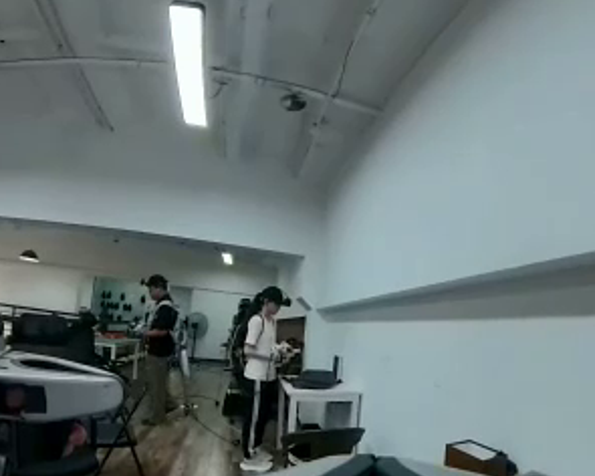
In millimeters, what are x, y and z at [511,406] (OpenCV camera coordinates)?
(768, 600, 814)

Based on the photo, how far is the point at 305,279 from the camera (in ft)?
11.888

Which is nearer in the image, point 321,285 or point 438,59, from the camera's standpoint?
point 438,59

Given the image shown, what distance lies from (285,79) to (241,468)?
3176mm

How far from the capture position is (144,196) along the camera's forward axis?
3482mm

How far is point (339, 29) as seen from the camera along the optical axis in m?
1.910

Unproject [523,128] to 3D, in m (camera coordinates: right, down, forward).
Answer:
(0.744, -0.428, 0.881)

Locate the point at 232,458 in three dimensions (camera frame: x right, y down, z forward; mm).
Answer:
(-701, 1949, 2387)

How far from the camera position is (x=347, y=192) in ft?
9.642

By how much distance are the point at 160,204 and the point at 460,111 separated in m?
3.142

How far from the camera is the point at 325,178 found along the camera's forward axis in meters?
3.757

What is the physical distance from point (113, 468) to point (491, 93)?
11.285 feet

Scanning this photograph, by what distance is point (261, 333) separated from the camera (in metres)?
2.622

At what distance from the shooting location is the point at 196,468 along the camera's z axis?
2143 millimetres

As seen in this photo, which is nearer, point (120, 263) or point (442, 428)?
point (442, 428)

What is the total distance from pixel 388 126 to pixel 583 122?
1.658m

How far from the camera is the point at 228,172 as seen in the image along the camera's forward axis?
3740 mm

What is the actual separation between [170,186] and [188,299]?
2.600 meters

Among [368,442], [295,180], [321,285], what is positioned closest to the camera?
[368,442]

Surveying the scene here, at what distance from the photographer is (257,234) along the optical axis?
3.620 meters

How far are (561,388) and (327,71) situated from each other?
8.026 ft

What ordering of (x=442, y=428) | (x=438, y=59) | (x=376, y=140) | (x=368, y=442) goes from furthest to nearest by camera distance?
(x=376, y=140) → (x=368, y=442) → (x=438, y=59) → (x=442, y=428)

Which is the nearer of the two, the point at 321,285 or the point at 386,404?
the point at 386,404
